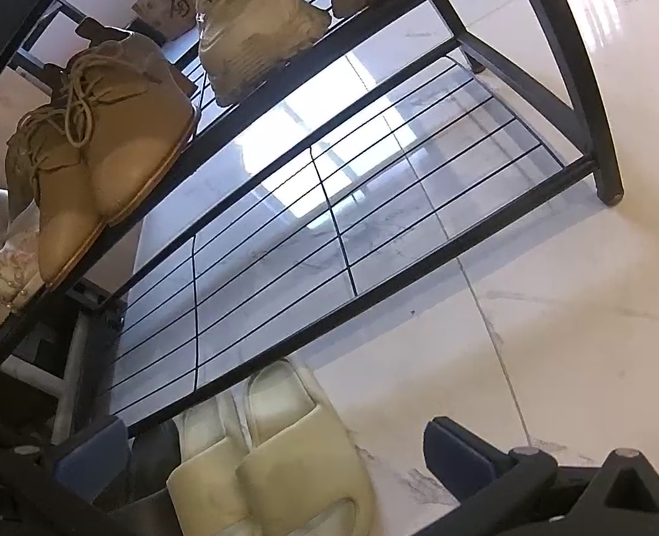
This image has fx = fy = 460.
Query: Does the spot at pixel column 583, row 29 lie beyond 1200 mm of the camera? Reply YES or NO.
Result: NO
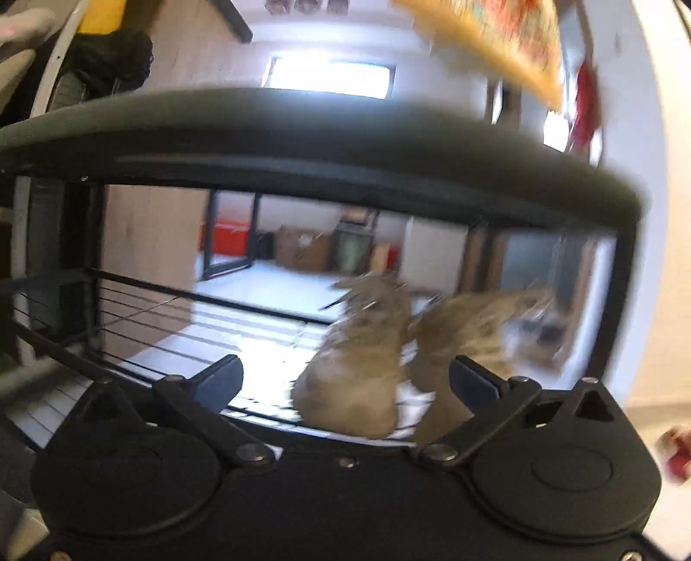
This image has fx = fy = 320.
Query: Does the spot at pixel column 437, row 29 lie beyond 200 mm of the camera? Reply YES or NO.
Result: YES
